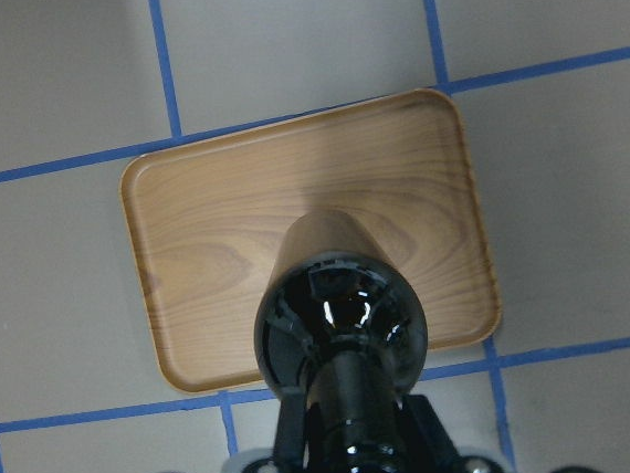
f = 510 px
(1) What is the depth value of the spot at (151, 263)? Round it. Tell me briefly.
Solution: Looks like 47 cm.
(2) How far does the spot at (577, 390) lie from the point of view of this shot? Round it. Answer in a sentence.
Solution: I'd say 43 cm.
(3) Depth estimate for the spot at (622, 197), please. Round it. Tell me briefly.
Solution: 43 cm, roughly.
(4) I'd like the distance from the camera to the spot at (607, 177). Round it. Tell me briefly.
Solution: Maybe 43 cm.
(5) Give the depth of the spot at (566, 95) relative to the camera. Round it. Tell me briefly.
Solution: 43 cm.
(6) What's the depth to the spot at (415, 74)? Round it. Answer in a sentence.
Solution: Its depth is about 44 cm.
